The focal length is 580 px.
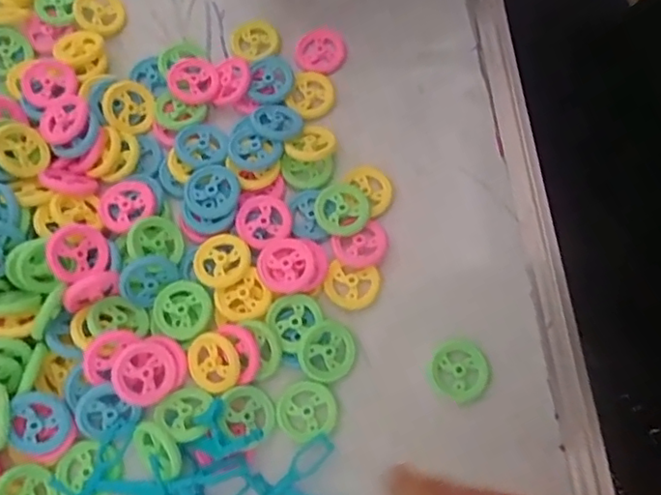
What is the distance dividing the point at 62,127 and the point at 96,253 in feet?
0.25

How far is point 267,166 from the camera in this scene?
0.32 m

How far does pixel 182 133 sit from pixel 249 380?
14.1 centimetres

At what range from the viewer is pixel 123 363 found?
0.28 m

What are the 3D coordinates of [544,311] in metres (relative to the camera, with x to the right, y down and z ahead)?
(0.110, 0.033, 0.301)

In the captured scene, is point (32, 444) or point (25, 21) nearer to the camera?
point (32, 444)

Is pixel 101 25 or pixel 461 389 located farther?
pixel 101 25

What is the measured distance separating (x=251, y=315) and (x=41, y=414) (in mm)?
107

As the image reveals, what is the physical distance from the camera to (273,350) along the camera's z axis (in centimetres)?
28.7

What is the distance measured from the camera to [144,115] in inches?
13.29

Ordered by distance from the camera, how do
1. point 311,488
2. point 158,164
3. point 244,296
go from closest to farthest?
point 311,488
point 244,296
point 158,164

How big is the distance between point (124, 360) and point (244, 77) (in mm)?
170

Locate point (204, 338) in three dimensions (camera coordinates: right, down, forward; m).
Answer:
(-0.062, 0.045, 0.287)

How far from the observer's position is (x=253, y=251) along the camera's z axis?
0.30 metres

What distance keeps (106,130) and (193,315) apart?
0.12 m

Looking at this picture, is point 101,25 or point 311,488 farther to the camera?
point 101,25

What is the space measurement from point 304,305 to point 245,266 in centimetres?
3.7

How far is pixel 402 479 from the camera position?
0.22 metres

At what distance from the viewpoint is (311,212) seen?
31.6 centimetres

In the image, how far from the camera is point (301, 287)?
0.962 feet

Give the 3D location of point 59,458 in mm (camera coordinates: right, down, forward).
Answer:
(-129, 100, 277)

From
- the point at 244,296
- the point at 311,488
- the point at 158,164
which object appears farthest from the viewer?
the point at 158,164

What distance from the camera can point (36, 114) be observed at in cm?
32.9
